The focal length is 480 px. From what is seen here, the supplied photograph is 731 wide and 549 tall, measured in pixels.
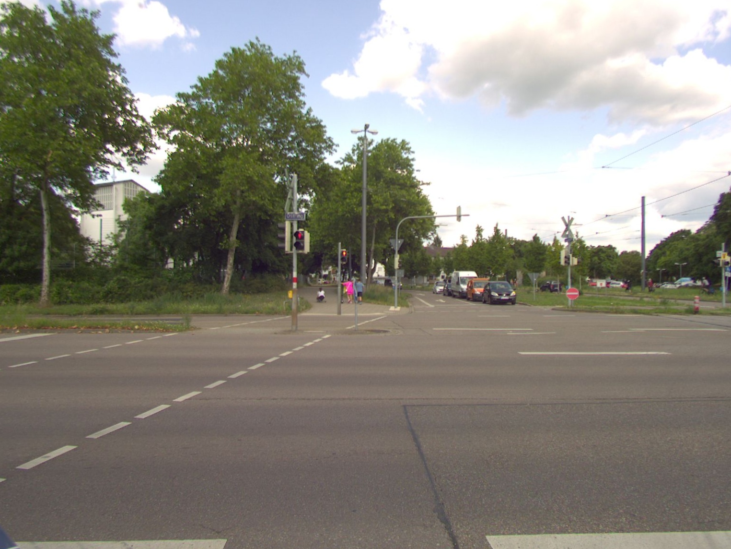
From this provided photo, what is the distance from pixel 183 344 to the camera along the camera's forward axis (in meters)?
10.6

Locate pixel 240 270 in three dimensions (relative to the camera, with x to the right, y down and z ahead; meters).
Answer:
(-9.00, -0.29, 34.07)

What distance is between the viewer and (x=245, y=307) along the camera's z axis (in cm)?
2266

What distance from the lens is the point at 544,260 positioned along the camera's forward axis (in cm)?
5994

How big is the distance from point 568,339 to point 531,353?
312 cm

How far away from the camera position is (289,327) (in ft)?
50.7

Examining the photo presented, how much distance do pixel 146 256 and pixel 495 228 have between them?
30.7 meters

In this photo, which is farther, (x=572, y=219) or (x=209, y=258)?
(x=209, y=258)

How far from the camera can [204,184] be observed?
94.4 ft

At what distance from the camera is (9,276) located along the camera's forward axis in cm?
2645

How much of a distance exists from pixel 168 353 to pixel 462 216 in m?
21.5

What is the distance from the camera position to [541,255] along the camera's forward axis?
200 feet

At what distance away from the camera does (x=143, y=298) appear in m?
27.6

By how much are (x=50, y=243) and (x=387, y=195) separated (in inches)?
868

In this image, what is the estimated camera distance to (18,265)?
2535cm

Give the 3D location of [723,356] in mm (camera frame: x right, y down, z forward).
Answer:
(6680, 1479, 9194)

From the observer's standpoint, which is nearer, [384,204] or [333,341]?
[333,341]

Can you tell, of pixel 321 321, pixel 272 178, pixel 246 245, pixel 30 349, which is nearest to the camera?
pixel 30 349

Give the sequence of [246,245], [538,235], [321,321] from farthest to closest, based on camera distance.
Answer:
[538,235]
[246,245]
[321,321]

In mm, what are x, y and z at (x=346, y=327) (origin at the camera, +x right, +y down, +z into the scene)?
(-603, 1626, 15083)

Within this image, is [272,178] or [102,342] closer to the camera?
[102,342]

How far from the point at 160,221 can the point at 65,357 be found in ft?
84.0

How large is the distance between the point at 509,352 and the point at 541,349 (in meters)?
0.92
